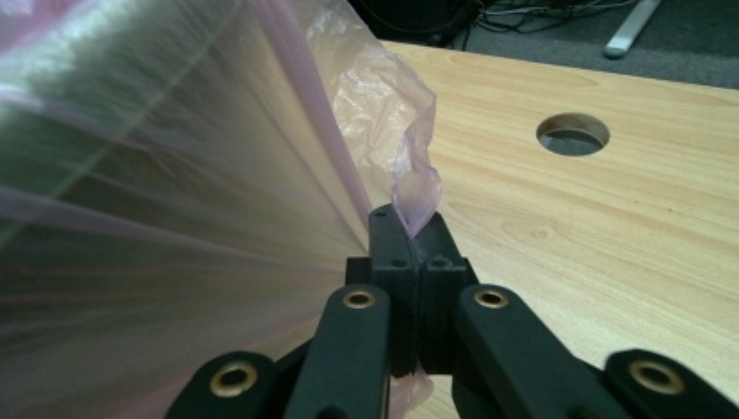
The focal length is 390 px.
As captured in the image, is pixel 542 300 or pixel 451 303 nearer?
pixel 451 303

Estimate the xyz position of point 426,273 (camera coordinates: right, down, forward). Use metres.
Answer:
(0.011, 0.013, 0.078)

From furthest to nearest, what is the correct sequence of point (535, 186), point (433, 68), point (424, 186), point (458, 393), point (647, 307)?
point (433, 68)
point (535, 186)
point (647, 307)
point (424, 186)
point (458, 393)

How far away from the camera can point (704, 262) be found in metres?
0.21

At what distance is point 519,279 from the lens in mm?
223

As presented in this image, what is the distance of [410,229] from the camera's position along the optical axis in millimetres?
98

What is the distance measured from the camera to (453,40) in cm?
163.5

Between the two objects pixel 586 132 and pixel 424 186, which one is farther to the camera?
pixel 586 132

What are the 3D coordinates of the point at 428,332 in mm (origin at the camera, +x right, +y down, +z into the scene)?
(12, 25, 79)

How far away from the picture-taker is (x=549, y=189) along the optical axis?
25.9 cm

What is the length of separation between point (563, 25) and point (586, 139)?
1.56 meters

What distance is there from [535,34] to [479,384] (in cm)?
177.4

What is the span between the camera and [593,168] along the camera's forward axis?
26.2 centimetres

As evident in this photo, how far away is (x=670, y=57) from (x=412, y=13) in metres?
0.91

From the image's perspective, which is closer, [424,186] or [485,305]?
[485,305]

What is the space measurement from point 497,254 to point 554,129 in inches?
5.15

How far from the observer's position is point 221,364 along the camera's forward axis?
5.9 cm

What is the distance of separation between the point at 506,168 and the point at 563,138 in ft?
0.19

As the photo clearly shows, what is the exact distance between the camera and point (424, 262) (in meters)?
0.08

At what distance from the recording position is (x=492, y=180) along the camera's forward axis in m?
0.28

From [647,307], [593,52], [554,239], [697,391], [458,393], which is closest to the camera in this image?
[697,391]

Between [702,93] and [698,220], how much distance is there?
0.410 feet

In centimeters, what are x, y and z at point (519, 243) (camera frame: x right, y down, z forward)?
(9.2, 2.1, 23.8)
